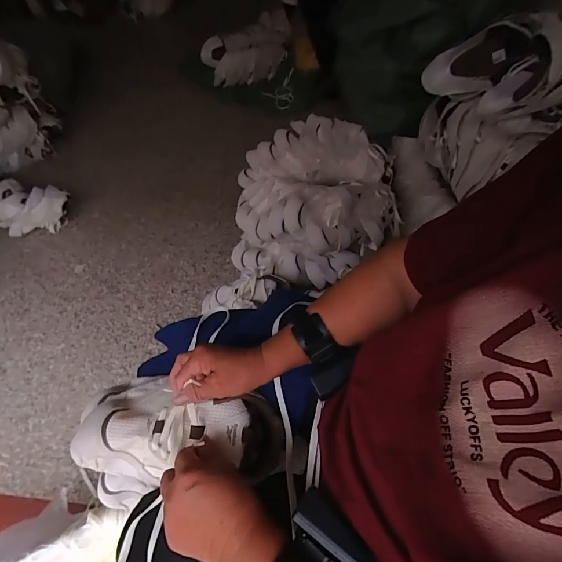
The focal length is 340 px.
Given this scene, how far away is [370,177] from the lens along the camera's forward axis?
3.040 feet

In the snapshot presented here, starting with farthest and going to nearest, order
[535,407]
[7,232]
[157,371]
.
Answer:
[7,232], [157,371], [535,407]

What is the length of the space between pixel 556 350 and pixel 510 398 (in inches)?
1.55

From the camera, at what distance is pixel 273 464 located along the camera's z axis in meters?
0.43

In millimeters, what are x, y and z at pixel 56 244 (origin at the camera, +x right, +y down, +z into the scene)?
(-773, -127, 1186)

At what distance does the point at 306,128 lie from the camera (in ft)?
3.00

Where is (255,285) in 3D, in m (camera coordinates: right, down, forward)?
(-0.065, 0.012, 0.871)

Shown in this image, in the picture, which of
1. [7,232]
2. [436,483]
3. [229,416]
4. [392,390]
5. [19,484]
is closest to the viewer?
[436,483]

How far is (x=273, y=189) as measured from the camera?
0.90m

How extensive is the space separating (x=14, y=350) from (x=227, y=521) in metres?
0.97

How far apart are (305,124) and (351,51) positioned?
472 millimetres

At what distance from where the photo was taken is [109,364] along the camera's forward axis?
93.2cm

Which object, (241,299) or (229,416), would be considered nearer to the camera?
(229,416)

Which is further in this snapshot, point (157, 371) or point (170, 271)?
point (170, 271)

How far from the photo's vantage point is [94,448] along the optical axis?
0.39 metres

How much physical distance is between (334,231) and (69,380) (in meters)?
0.80

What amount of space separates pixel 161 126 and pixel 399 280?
156.4cm

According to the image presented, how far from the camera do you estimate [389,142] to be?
3.885ft

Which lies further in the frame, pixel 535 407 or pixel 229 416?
pixel 229 416

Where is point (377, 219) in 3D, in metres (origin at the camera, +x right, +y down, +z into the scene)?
(0.237, -0.150, 0.847)

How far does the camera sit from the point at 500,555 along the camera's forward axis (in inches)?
7.03

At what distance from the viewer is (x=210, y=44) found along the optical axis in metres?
1.73

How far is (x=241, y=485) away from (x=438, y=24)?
1267mm
